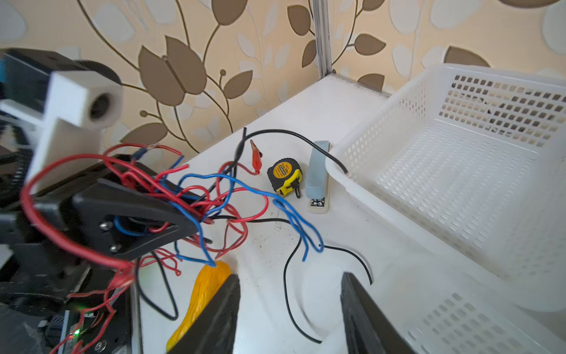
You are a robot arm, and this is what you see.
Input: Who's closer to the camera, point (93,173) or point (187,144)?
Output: point (93,173)
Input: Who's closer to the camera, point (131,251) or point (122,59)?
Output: point (131,251)
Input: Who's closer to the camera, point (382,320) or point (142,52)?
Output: point (382,320)
